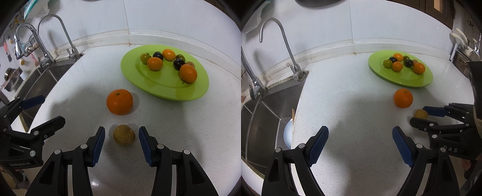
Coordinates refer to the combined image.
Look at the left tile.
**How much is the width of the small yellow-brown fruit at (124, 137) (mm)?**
29 mm

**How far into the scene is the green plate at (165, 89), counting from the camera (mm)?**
149 mm

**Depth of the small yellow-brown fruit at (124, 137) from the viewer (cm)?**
11 cm

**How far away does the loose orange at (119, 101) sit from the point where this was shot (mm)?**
128 mm

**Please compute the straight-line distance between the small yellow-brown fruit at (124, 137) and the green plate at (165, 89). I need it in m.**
0.11 m

